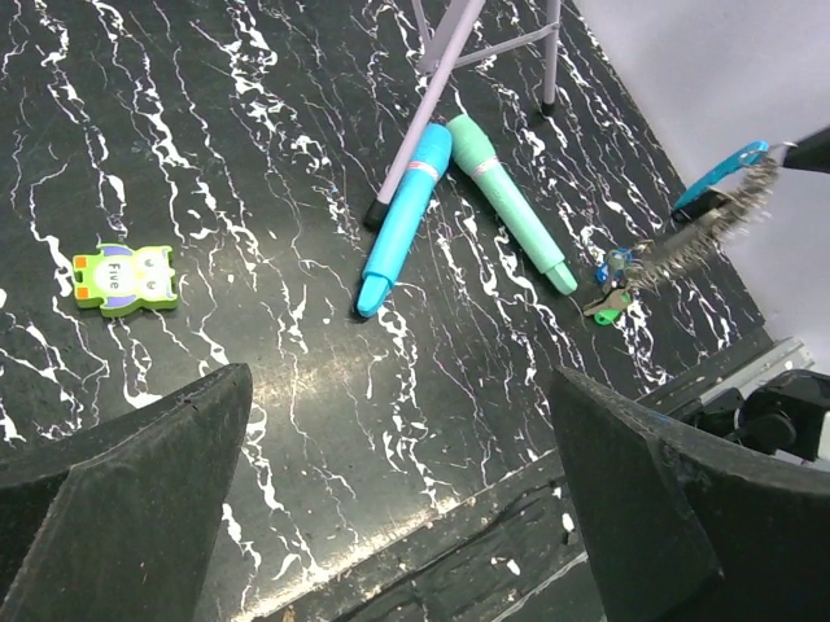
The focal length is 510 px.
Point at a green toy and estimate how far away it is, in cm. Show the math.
Pixel: (122, 279)
Opposite edges: (125, 246), (125, 315)
Span in pixels = 315 - 246 = 69 px
Real span ≈ 5.4 cm
Distance from the camera = focal length · real span / span in pixels = 510 · 5.4 / 69 = 39.9 cm
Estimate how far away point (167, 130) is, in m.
0.465
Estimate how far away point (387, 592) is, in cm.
40.2
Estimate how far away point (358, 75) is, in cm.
58.6
